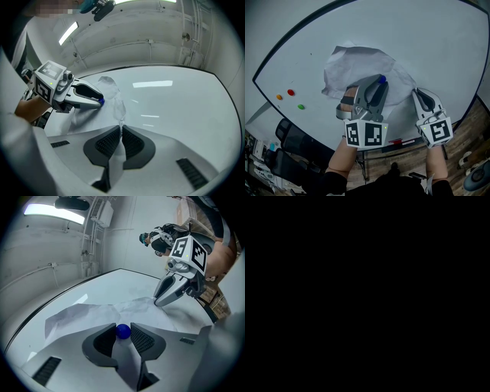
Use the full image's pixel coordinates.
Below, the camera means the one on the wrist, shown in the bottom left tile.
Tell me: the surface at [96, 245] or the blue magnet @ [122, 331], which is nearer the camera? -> the blue magnet @ [122, 331]
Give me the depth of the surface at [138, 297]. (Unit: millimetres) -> 209 millimetres
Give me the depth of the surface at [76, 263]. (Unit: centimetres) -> 122.0 centimetres
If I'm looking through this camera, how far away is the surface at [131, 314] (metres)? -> 0.139 metres
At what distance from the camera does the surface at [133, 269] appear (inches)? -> 78.3 inches
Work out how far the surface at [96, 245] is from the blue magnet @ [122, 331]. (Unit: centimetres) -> 253.3 centimetres
